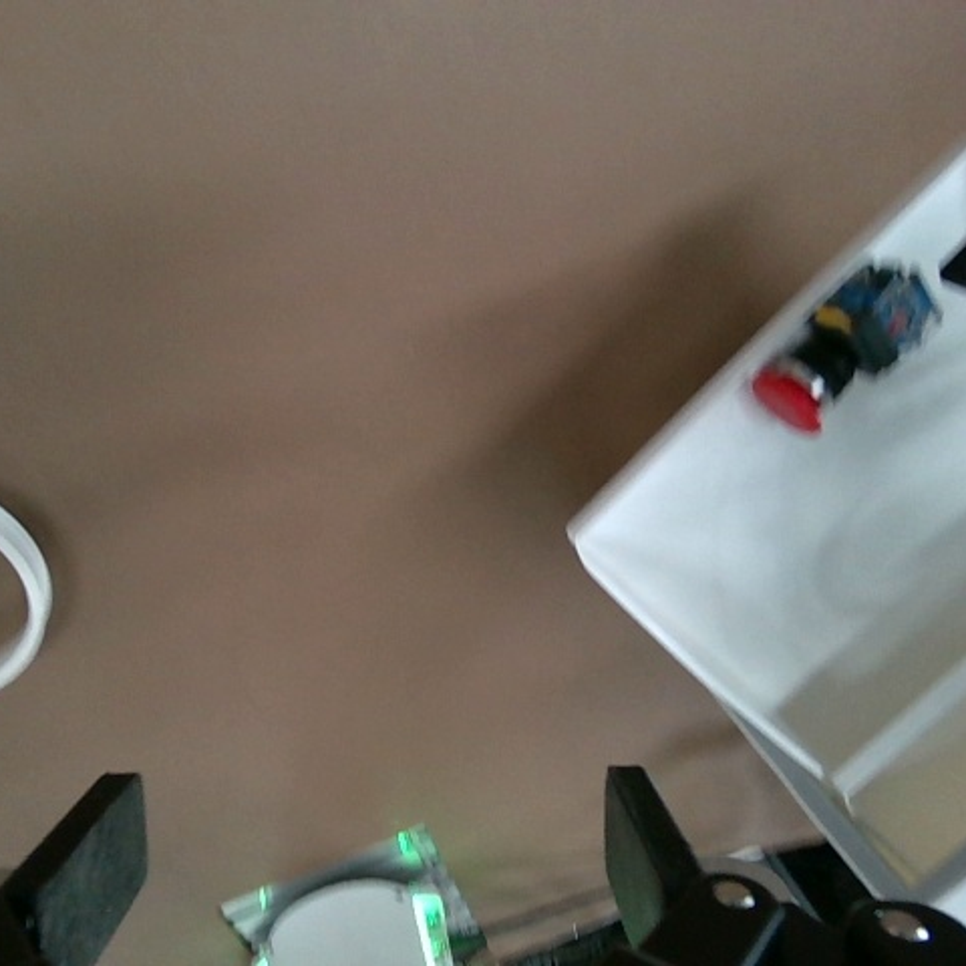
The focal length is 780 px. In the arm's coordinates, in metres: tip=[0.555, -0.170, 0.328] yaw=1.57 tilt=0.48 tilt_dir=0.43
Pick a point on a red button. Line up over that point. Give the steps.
Red button: pixel (777, 391)
Spot straight below the gripper: (283, 323)
Offset right in the image ≈ 0.227 m
Offset up in the image ≈ -0.012 m
Image right, in the arm's axes = (cos(yaw), sin(yaw)) = (cos(1.57), sin(1.57)) = (0.001, 1.000)
Image up, in the arm's axes = (-sin(yaw), cos(yaw)) = (-1.000, 0.001)
Move = offset right * image right + offset up * image up = 0.227 * (0.001, 1.000) + (-0.012) * (-1.000, 0.001) = (0.012, 0.227) m
Target = tip + move = (0.555, -0.170) + (0.012, 0.227) = (0.567, 0.057) m
Distance to move = sqrt(0.012^2 + 0.227^2) = 0.227 m
Lined up before the move (within 0.02 m)? 0.227 >= 0.02, so no
